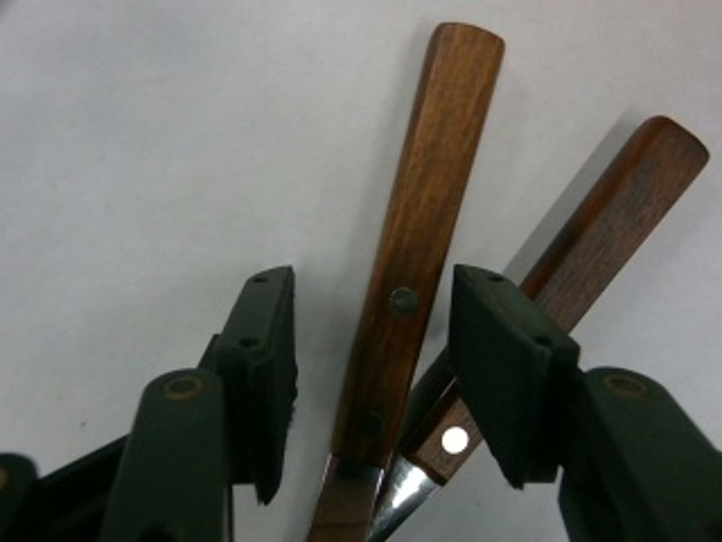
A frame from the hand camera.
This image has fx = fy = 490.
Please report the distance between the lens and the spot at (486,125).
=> About 4.6 inches.
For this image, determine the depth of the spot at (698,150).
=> About 4.5 inches.
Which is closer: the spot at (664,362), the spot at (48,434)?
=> The spot at (48,434).
